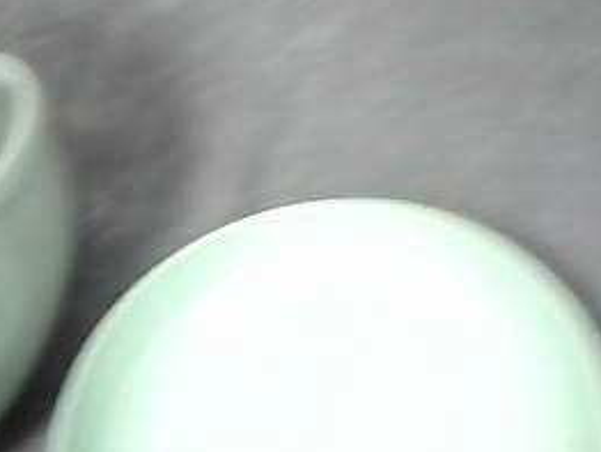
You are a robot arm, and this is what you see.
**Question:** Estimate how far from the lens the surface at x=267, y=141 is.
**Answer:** 47.3 cm

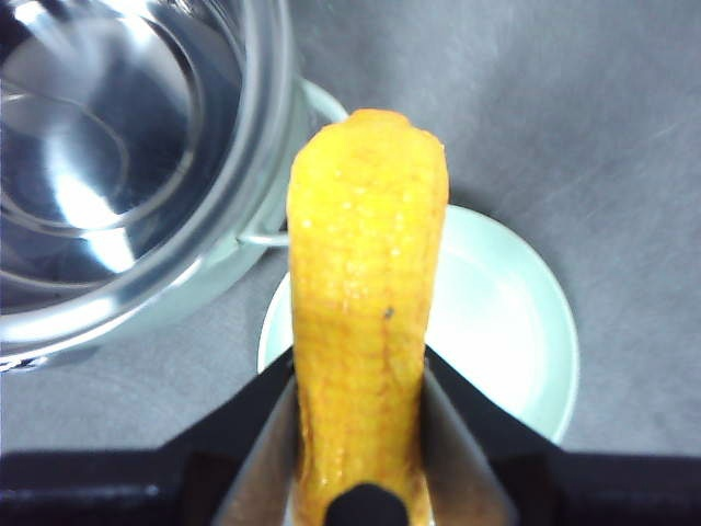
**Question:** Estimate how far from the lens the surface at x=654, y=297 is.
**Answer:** 34.7 cm

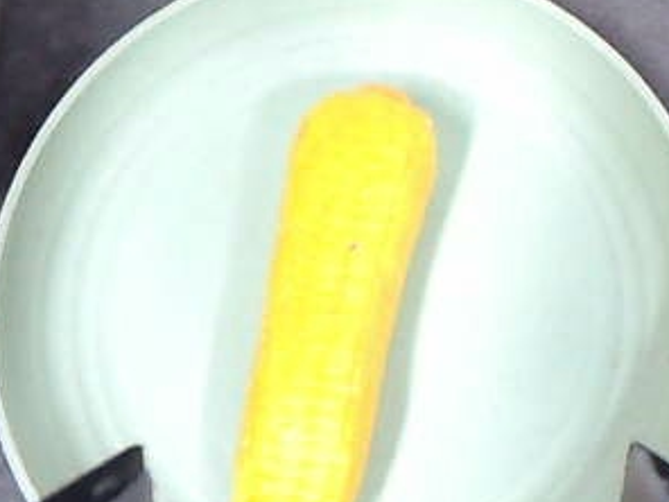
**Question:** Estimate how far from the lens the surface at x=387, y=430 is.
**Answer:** 28.7 cm

